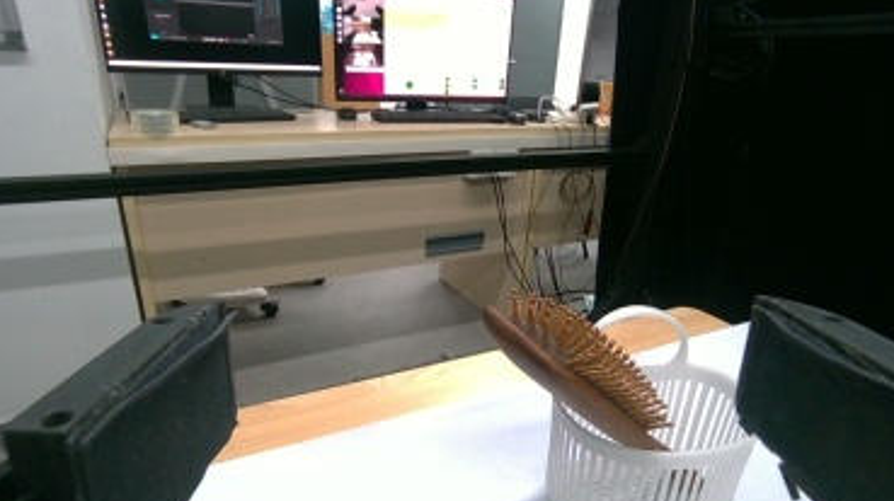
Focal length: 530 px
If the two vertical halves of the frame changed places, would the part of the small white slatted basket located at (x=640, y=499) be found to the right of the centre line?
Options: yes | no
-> no
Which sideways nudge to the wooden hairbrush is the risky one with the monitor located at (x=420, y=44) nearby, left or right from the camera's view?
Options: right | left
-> left
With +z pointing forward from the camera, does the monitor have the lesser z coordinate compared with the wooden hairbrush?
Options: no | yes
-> no
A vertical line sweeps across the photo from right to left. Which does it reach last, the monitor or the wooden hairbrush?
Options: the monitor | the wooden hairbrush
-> the monitor
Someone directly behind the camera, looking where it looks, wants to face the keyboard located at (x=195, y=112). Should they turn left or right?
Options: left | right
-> left
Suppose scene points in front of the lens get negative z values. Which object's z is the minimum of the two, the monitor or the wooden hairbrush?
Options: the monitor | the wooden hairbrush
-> the monitor
